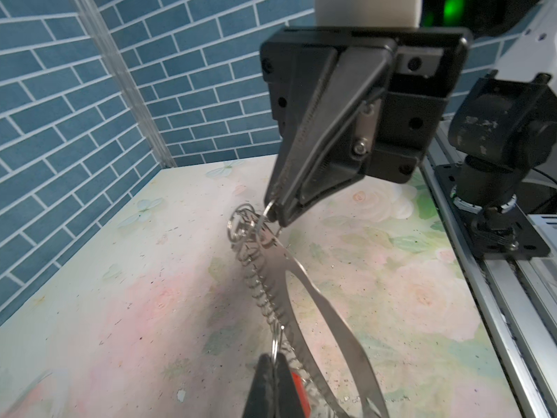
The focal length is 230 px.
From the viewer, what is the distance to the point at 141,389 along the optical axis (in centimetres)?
25.0

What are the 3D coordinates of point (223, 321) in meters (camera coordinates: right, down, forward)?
(-0.071, 0.137, 0.292)

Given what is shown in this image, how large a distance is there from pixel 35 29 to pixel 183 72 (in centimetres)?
28.2

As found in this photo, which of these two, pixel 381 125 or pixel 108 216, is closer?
pixel 381 125

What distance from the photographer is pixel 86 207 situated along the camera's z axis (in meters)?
0.542

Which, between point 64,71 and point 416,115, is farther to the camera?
point 64,71

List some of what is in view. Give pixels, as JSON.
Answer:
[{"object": "key ring", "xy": [264, 222]}]

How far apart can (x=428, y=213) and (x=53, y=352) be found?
0.578 meters

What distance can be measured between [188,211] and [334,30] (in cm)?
45.8

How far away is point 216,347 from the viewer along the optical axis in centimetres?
26.9

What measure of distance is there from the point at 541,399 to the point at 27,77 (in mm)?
858

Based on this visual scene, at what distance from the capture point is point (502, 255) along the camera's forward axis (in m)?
0.281

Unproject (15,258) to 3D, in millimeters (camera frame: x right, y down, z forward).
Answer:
(-493, 87, 419)

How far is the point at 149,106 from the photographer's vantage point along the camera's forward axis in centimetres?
69.5

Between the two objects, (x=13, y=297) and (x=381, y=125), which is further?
(x=13, y=297)

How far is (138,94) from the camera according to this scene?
2.214ft

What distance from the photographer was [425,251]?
31.3 cm

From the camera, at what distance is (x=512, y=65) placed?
10.30 inches
